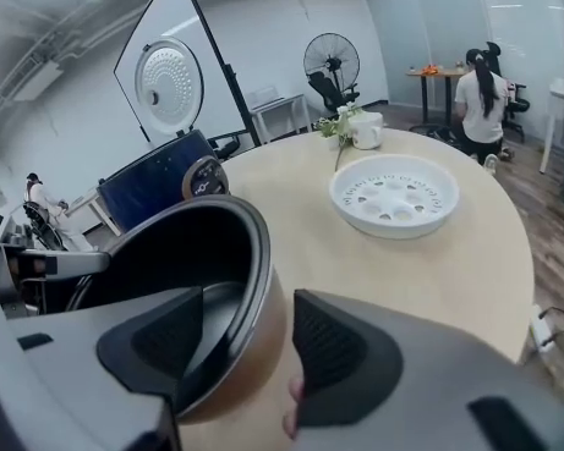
Prompt: Given the spot at (212, 97) and the spot at (288, 252), return the one closer to the camera.
Response: the spot at (288, 252)

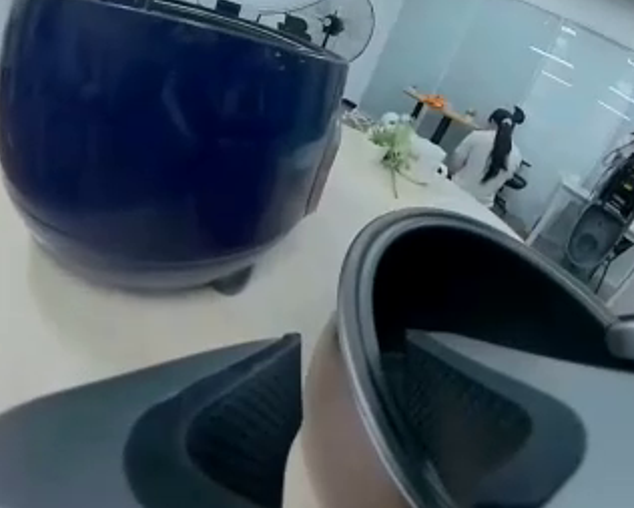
Prompt: Given the spot at (500, 237) and the spot at (542, 11), return the one closer to the camera.
Response: the spot at (500, 237)

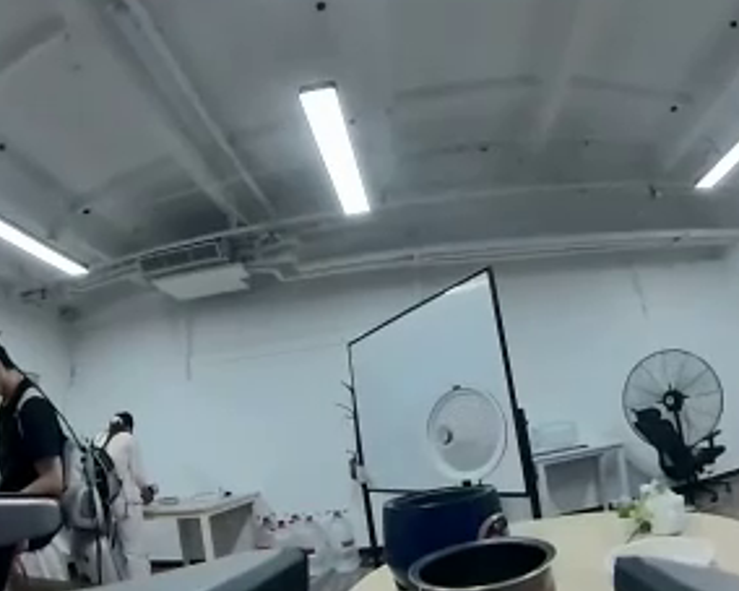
Prompt: Given the spot at (441, 11) and the spot at (167, 337), return the one closer to the camera.
Response: the spot at (441, 11)

